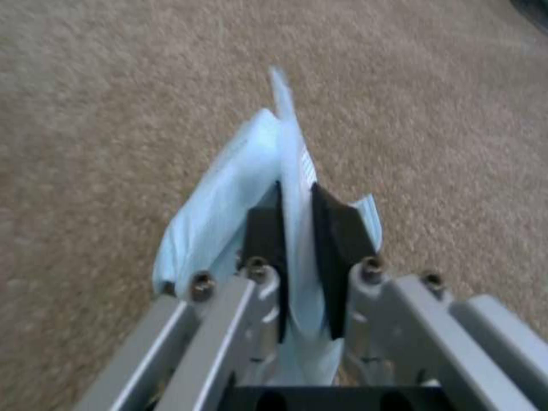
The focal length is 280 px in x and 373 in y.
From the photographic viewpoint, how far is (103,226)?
12.6cm

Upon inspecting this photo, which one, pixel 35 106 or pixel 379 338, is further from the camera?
pixel 35 106

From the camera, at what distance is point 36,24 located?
18.2 cm

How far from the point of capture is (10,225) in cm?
11.5

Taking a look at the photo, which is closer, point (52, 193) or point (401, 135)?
point (52, 193)

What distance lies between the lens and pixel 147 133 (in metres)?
0.16

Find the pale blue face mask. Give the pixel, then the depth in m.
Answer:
(228, 200), 0.135 m

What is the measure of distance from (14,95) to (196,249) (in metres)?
0.12

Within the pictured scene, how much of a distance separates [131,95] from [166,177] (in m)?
0.06

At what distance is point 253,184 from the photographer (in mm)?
137

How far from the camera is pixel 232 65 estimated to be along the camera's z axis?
0.22 m

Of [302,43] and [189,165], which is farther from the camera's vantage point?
[302,43]

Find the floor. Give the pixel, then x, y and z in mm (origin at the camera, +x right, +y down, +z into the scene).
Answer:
[113,115], at (-94, -39, 160)

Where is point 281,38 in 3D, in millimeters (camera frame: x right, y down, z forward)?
(5, -116, 259)

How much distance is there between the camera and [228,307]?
70 millimetres

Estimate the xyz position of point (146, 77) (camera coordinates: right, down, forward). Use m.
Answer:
(-0.086, -0.063, 0.184)

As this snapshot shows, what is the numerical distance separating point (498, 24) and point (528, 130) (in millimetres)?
291

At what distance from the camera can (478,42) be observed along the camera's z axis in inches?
16.05

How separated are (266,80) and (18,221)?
0.534 feet
